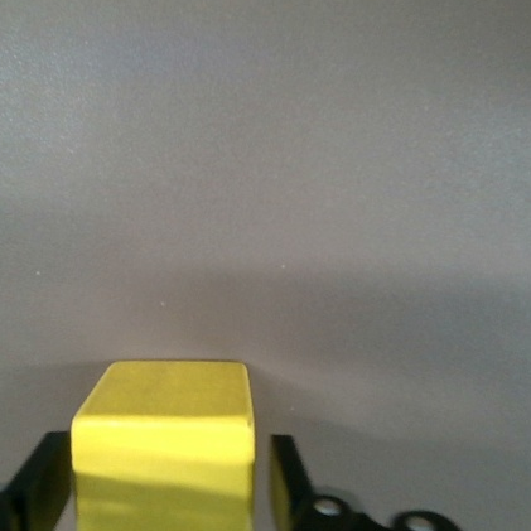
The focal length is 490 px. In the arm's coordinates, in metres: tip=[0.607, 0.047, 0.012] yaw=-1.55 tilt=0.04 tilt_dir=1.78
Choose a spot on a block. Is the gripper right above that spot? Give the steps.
Block: at (164, 430)
Going straight down, the gripper lands at: (172, 458)
Offset right in the picture ≈ 0.001 m
Offset up in the picture ≈ 0.024 m
Picture right, in the arm's axes = (cos(yaw), sin(yaw)) = (cos(-1.55), sin(-1.55)) = (0.021, -1.000)
Picture up, in the arm's axes = (-sin(yaw), cos(yaw)) = (1.000, 0.021)
Move = offset right × picture right + offset up × picture up = 0.001 × (0.021, -1.000) + 0.024 × (1.000, 0.021) = (0.024, 0.000) m
New position = tip + move = (0.607, 0.047) + (0.024, 0.000) = (0.631, 0.047) m
Length of the move = √(0.024² + 0.000²) = 0.024 m
Lined up (within 0.02 m)? 0.024 ≥ 0.02, so no
